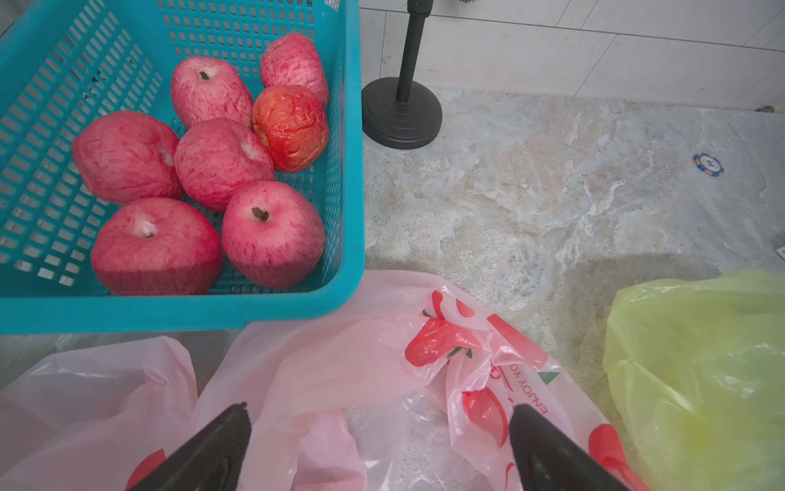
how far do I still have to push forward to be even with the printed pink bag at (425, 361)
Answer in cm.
Approximately 7.6 cm

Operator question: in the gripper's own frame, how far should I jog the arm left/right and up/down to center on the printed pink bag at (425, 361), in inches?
Right by 1.2 in; down by 2.3 in

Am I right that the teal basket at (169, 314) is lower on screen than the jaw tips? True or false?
False

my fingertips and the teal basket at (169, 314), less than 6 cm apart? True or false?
False

